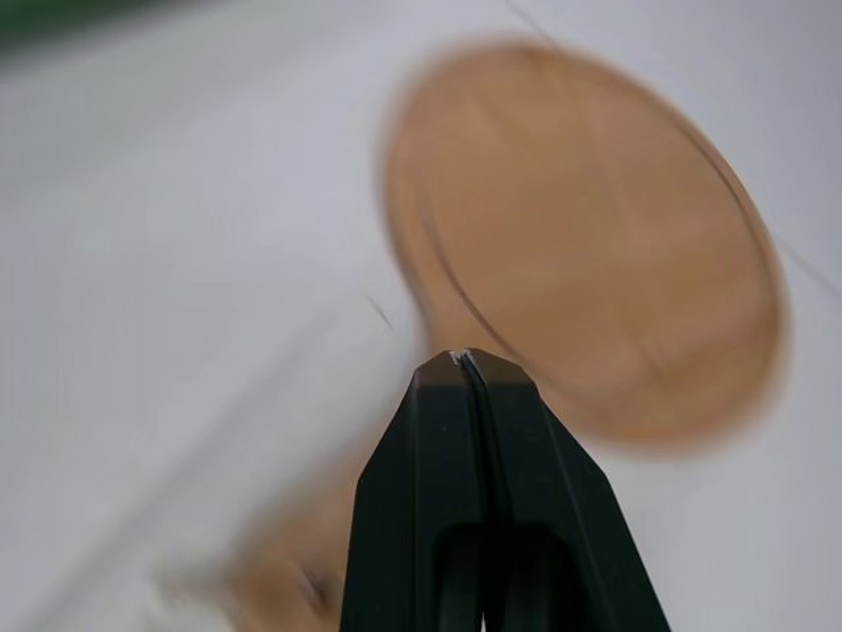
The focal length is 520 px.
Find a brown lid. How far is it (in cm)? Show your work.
Pixel: (624, 224)
Edge pixels: (395, 143), (778, 346)
Span in the image = sqrt((778 - 395)^2 + (346 - 143)^2) = 433 px
Actual span ≈ 18.4 cm
Depth = focal length * actual span / span in the image = 520 * 18.4 / 433 = 22.1 cm
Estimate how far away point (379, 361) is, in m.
0.19
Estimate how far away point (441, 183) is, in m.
0.21
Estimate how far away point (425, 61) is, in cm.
22.7
